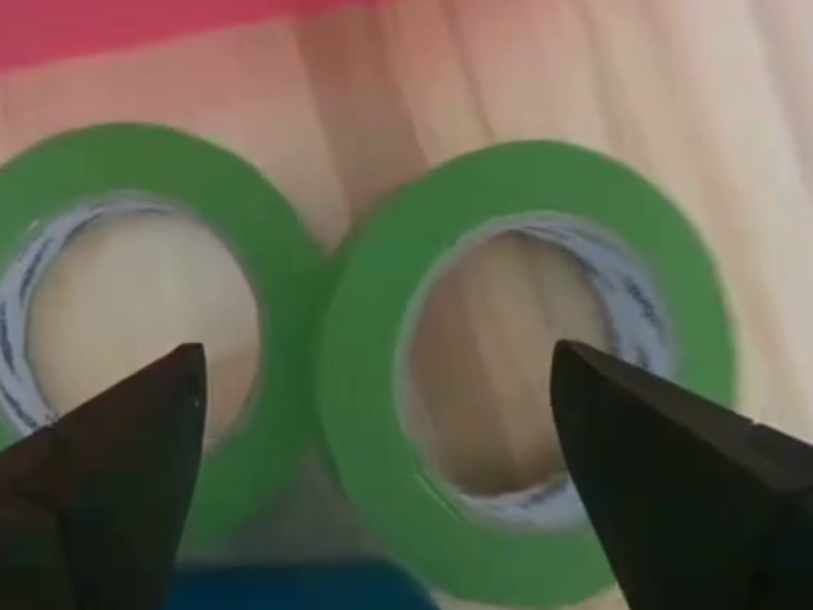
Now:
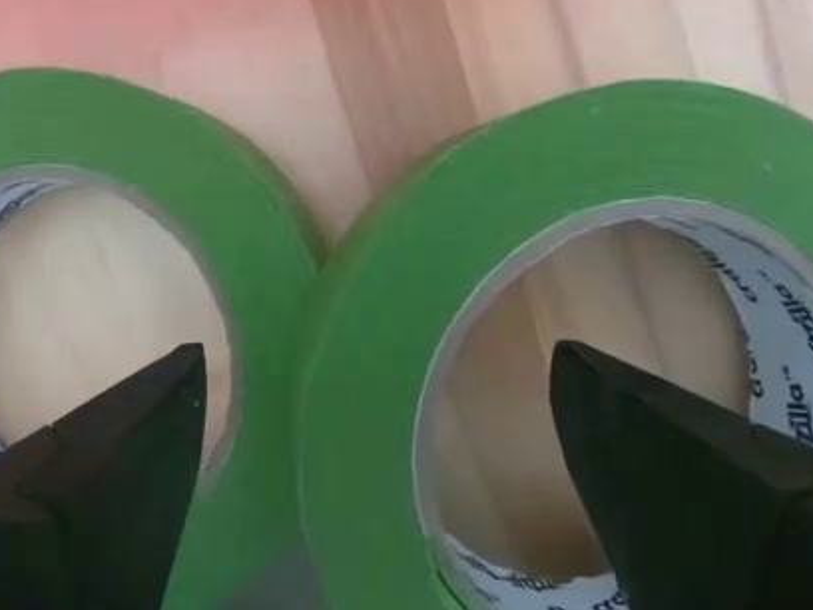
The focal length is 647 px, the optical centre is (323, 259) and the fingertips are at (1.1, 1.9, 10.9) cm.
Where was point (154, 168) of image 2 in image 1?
[209, 191]
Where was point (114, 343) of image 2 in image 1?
[151, 332]
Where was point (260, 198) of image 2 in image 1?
[283, 214]
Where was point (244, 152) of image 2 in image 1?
[269, 182]
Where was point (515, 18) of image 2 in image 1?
[449, 102]
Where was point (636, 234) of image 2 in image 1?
[531, 245]
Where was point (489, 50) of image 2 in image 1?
[432, 120]
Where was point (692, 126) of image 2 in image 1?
[559, 164]
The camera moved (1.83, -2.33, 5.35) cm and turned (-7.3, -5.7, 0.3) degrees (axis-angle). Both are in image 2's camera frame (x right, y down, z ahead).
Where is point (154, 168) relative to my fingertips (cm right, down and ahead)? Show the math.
Same point in image 1: (209, 191)
Lens distortion: small
Without the rotation = (209, 191) rotated by (7.3, 5.7, -0.3) degrees = (272, 108)
Disparity in x = 272 - 154 = 118 px
Pixels from centre = 272 - 323 = -51 px
Depth = (focal length * move right - pixels from centre * move ahead) / disparity = (647 * 1.83 - (-51) * 5.35) / 118 = (1184.01 - (-272.85)) / 118 = 1456.86 / 118 = 12.3 cm
Right of the camera = (x - centre x) * depth / focal length = (154 - 323) * 12.3 / 647 = -3.2 cm
Down from the camera = (y - centre y) * depth / focal length = (168 - 259) * 12.3 / 647 = -1.7 cm
Offset = (right, down, depth) - fingertips = (-3.2, -1.7, 12.3) - (1.1, 1.9, 10.9) = (-4.3, -3.6, 1.4) cm
Between the fingers? no
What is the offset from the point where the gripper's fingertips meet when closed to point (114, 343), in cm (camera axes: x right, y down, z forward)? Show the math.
Same point in image 1: (151, 332)
Lens distortion: small
Without the rotation = (151, 332) rotated by (7.3, 5.7, -0.3) degrees = (219, 249)
Disparity in x = 219 - 114 = 105 px
Pixels from centre = 219 - 323 = -104 px
Depth = (focal length * move right - pixels from centre * move ahead) / disparity = (647 * 1.83 - (-104) * 5.35) / 105 = (1184.01 - (-556.4)) / 105 = 1740.41 / 105 = 16.6 cm
Right of the camera = (x - centre x) * depth / focal length = (114 - 323) * 16.6 / 647 = -5.4 cm
Down from the camera = (y - centre y) * depth / focal length = (343 - 259) * 16.6 / 647 = 2.2 cm
Offset = (right, down, depth) - fingertips = (-5.4, 2.2, 16.6) - (1.1, 1.9, 10.9) = (-6.5, 0.3, 5.7) cm
Between the fingers? no
